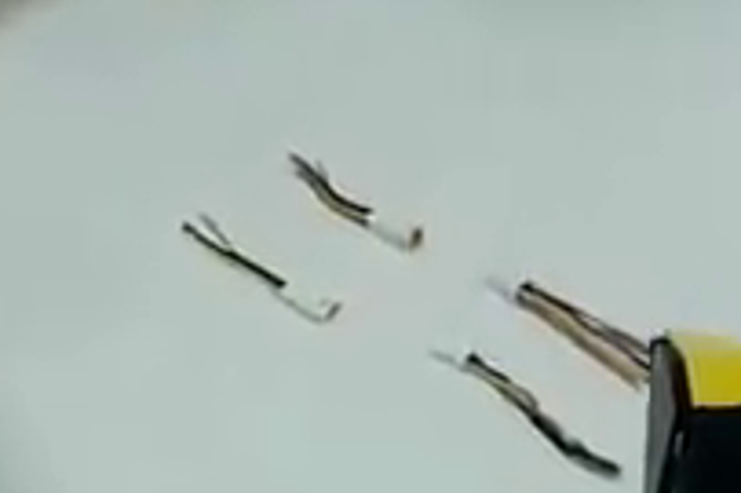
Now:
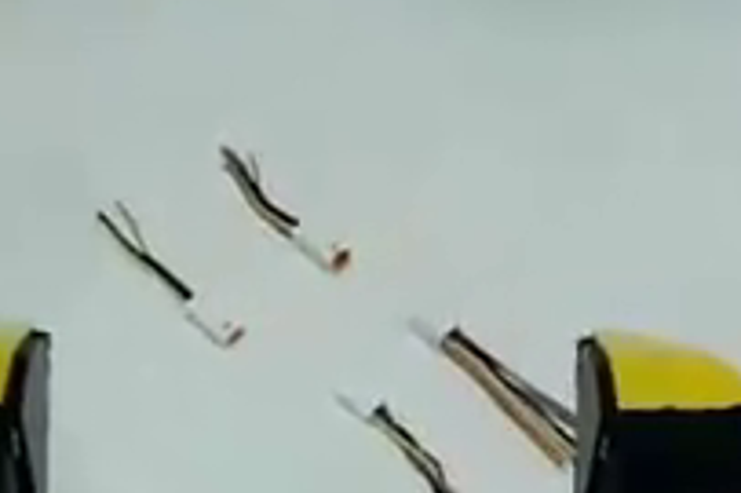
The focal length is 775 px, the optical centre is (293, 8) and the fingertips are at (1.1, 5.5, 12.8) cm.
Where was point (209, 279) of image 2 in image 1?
[297, 268]
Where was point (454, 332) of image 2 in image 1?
[527, 286]
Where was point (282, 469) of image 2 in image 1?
[392, 418]
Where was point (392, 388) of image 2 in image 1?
[480, 339]
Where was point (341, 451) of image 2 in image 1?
[438, 397]
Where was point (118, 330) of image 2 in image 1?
[215, 319]
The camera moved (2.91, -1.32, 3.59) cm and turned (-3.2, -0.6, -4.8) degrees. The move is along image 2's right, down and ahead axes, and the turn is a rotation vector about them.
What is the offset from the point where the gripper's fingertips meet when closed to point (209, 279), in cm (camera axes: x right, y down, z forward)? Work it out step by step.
Same point in image 1: (297, 268)
Lens distortion: small
With the camera's turn undone = (297, 268) rotated by (3.2, 0.6, 4.8) degrees = (285, 220)
Parallax in x = 285 - 209 = 76 px
Pixels from centre = 285 - 293 = -8 px
Depth = (focal length · move right - pixels from centre · move ahead) / parallax = (775 · 2.91 - (-8) · 3.59) / 76 = (2255.25 - (-28.72)) / 76 = 2283.97 / 76 = 30.1 cm
Right of the camera ≈ -3.4 cm
Down from the camera ≈ 11.0 cm
Offset = (right, down, depth) - fingertips = (-3.4, 11.0, 30.1) - (1.1, 5.5, 12.8) = (-4.5, 5.5, 17.3) cm
Is that point where the fingertips would close? no
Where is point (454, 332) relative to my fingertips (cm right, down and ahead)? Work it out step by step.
Same point in image 1: (527, 286)
Lens distortion: significant, but it mostly cancels in the depth
With the camera's turn undone = (527, 286) rotated by (3.2, 0.6, 4.8) degrees = (509, 257)
Parallax in y = 257 - 332 = -75 px
Pixels from centre = 257 - 8 = 249 px
Depth = (focal length · move down - pixels from centre · move ahead) / parallax = (775 · (-1.32) - 249 · 3.59) / (-75) = (-1023 - 893.91) / (-75) = -1916.91 / (-75) = 25.6 cm
Right of the camera ≈ 5.7 cm
Down from the camera ≈ 11.6 cm
Offset = (right, down, depth) - fingertips = (5.7, 11.6, 25.6) - (1.1, 5.5, 12.8) = (4.6, 6.1, 12.8) cm
Is that point where the fingertips would close? no
